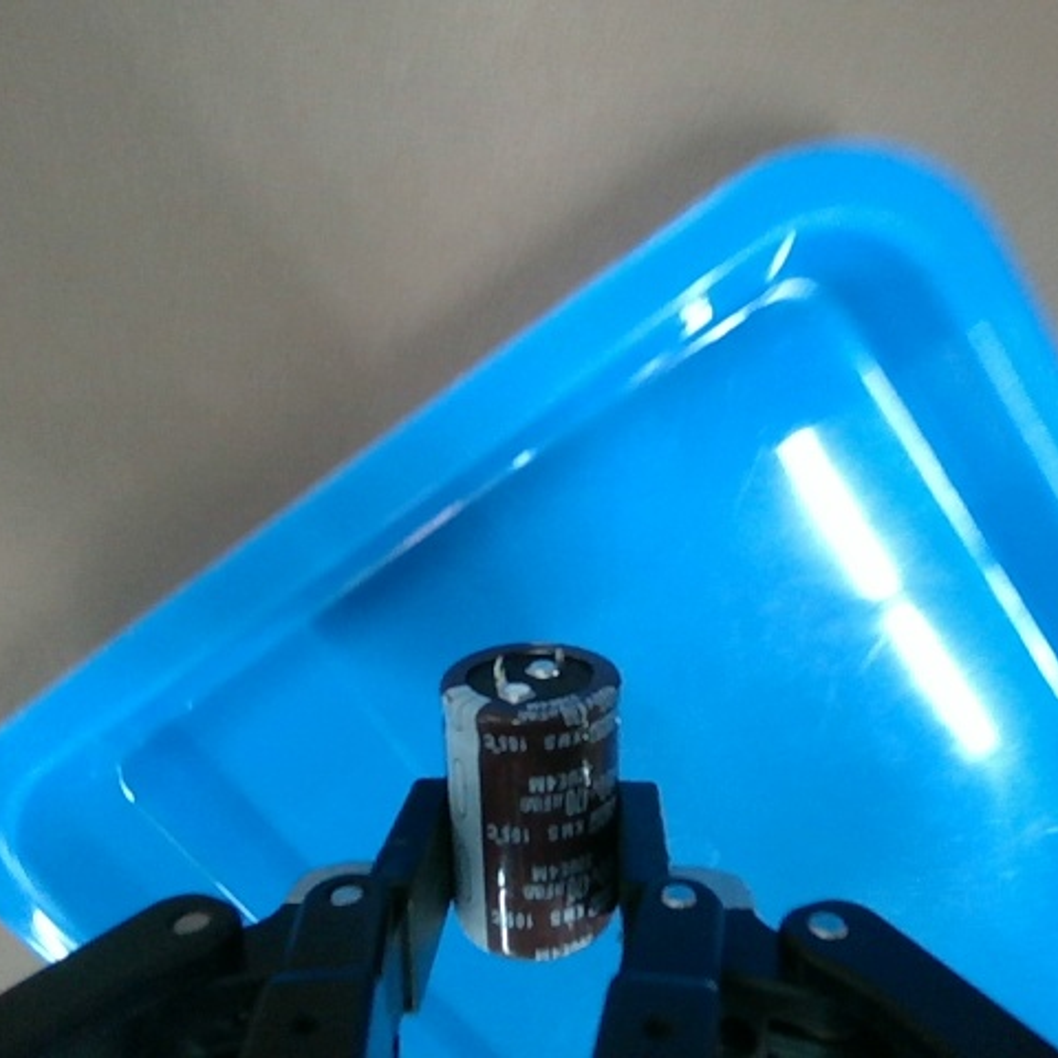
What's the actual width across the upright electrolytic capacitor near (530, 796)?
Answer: 28 mm
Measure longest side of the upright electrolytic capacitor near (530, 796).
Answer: 52 mm
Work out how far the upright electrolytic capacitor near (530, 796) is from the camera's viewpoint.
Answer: 134 mm
